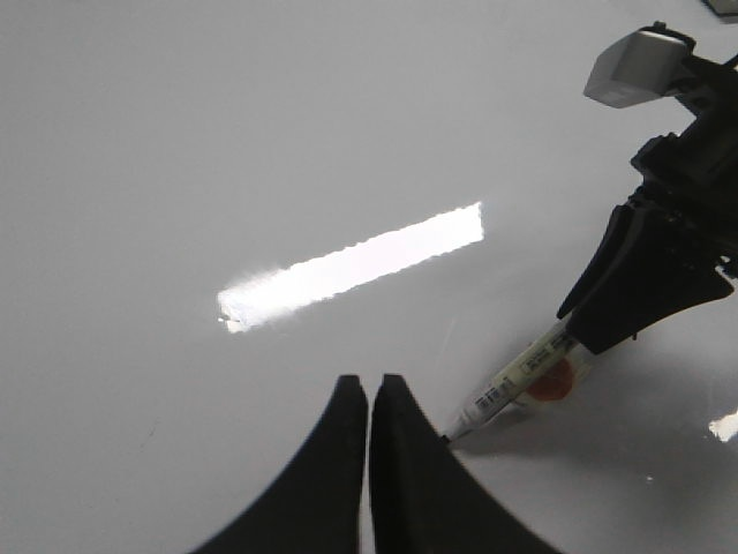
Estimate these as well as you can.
Say the depth of pixel x=263, y=247. Tell me briefly.
Answer:
Looks like 14.8 inches.
Depth-wise, pixel x=322, y=436 or pixel x=588, y=68: which comes first? Tell me briefly.
Answer:
Pixel x=322, y=436, by the look of it.
Depth check: which is nearer the camera, pixel x=572, y=115 or pixel x=290, y=334? Answer in a sentence.
Answer:
Pixel x=290, y=334 is closer.
What distance separates pixel x=17, y=139 from the camera? Answer in a sentence.
Answer:
Pixel x=17, y=139 sits about 15.6 inches away.
How far do you reckon pixel x=588, y=68 is from pixel x=322, y=436? Tell me briefly.
Answer:
Estimated: 20.5 inches.
